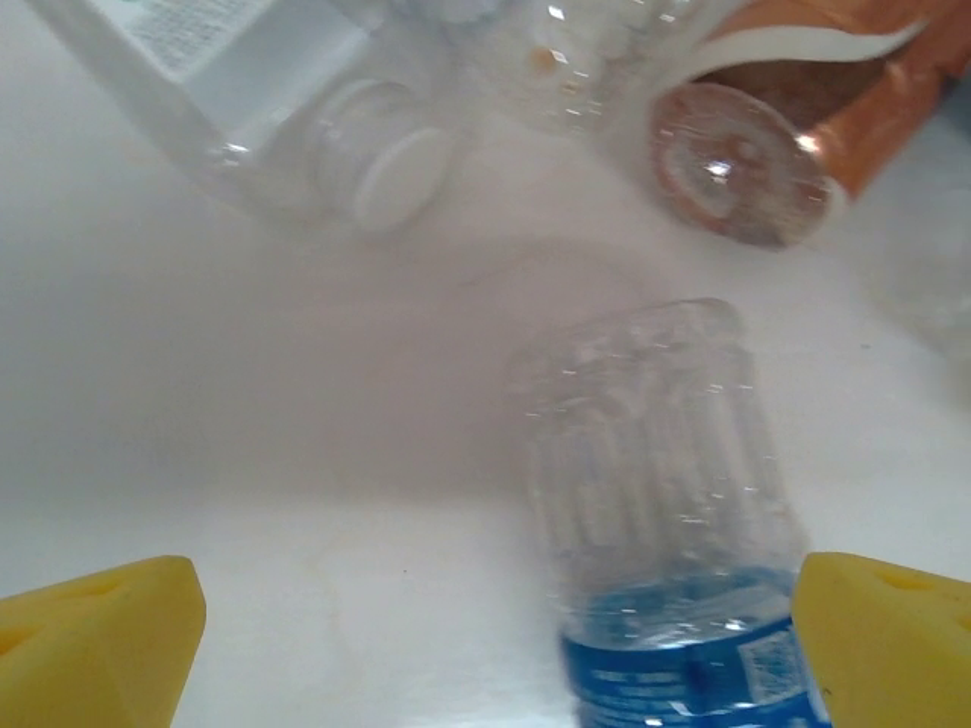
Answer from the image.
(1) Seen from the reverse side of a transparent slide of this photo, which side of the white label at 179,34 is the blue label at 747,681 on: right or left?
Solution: left
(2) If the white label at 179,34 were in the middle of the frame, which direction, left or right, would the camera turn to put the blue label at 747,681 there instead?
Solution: right
